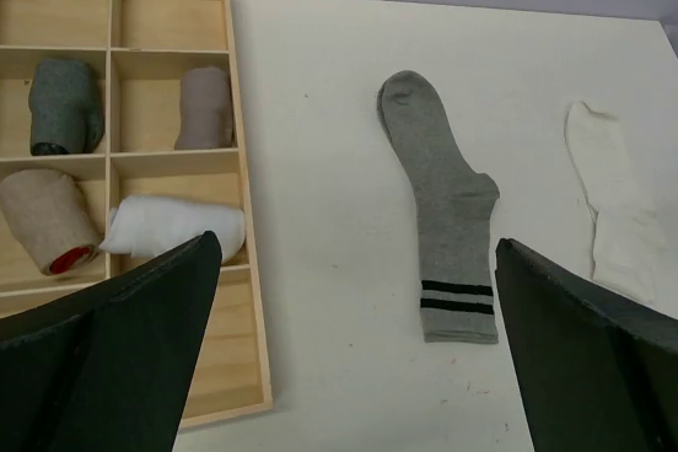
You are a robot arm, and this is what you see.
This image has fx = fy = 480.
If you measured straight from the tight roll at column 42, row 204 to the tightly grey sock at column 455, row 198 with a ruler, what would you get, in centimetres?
38.3 centimetres
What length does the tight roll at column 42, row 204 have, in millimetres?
86 millimetres
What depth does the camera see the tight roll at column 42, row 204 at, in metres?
0.375 metres
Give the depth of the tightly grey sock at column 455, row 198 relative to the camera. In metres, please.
0.529 metres
